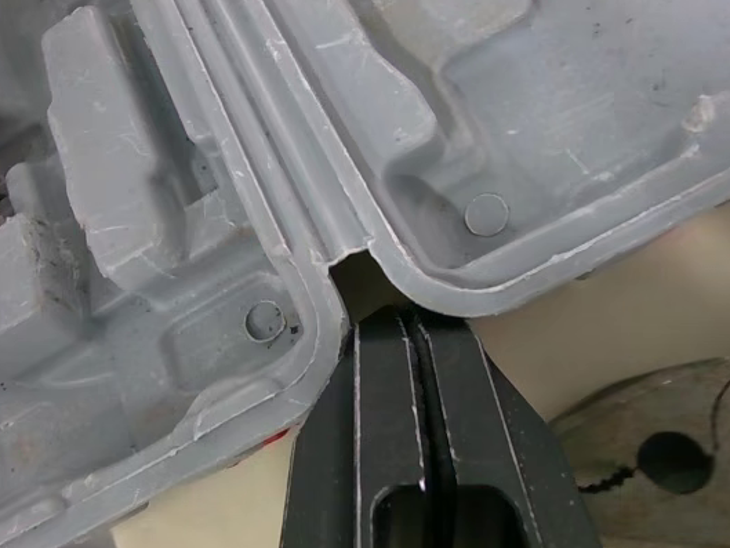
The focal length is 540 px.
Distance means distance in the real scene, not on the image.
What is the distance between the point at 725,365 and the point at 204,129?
10.0 cm

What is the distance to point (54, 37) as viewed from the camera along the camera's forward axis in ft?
0.374

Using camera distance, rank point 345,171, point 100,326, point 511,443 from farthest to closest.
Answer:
point 100,326
point 345,171
point 511,443

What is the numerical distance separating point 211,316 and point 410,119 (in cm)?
5.3

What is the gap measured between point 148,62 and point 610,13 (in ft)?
0.312

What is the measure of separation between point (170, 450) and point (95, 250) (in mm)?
41

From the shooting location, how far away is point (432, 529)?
6.0 cm

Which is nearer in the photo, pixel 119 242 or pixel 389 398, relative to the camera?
pixel 389 398

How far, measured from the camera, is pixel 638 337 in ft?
0.313

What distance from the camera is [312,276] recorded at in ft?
0.269

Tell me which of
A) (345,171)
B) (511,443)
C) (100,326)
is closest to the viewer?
(511,443)

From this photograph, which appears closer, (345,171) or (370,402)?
(370,402)

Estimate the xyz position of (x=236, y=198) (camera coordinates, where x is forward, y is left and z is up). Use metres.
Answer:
(0.100, 0.024, 0.014)

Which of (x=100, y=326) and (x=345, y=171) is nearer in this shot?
(x=345, y=171)

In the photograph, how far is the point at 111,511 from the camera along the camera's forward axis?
0.266ft

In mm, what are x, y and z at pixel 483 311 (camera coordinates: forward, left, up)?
(78, -17, -5)

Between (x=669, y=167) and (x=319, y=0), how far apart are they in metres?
0.068

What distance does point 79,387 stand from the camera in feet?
0.359

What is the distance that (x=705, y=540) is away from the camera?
8.6 centimetres

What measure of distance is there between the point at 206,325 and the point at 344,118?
48 millimetres

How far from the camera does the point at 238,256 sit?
0.336ft

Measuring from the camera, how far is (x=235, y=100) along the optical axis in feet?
0.313

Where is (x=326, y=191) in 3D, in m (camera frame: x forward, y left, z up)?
(0.087, 0.006, 0.013)
